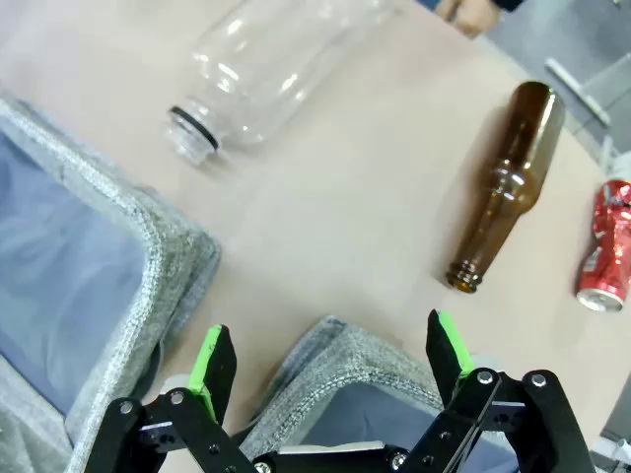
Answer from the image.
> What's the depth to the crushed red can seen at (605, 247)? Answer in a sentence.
The range from the camera to the crushed red can seen at (605, 247) is 264 millimetres.
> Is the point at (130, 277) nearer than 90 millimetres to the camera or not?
No.
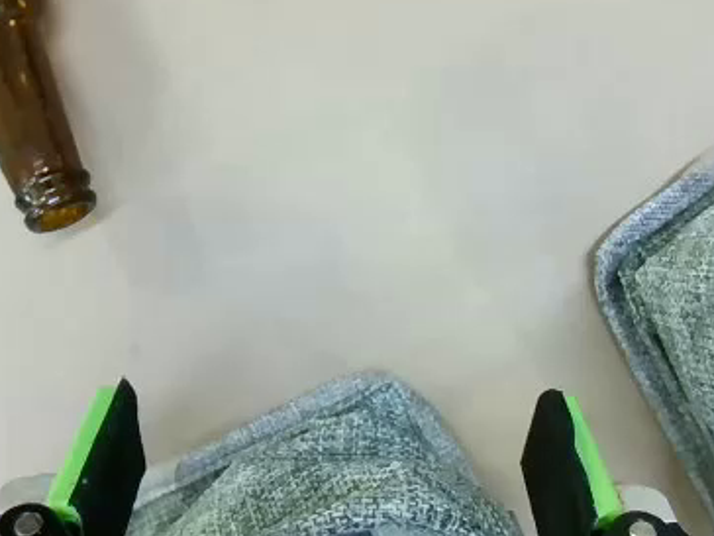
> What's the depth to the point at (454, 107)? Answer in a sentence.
The range from the camera to the point at (454, 107) is 259 millimetres.
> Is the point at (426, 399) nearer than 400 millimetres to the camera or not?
Yes.
